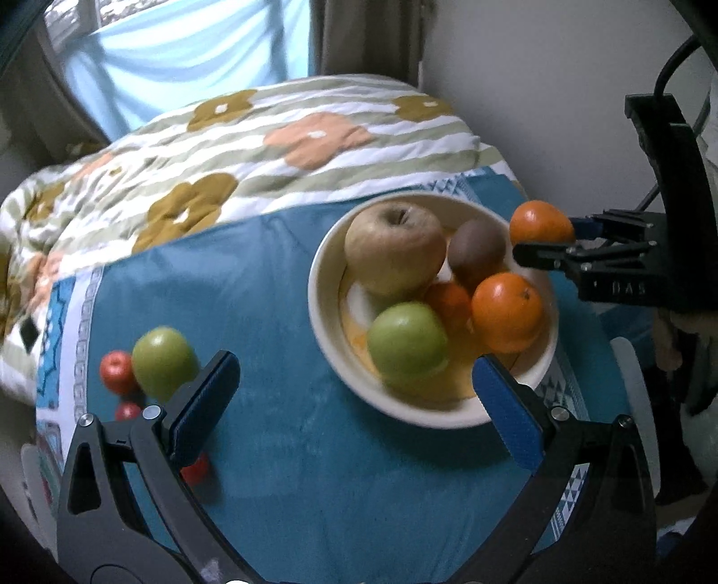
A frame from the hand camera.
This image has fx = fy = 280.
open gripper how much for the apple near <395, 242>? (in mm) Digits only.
68
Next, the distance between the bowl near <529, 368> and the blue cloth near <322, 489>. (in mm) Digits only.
167
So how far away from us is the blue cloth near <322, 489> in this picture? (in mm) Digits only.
140
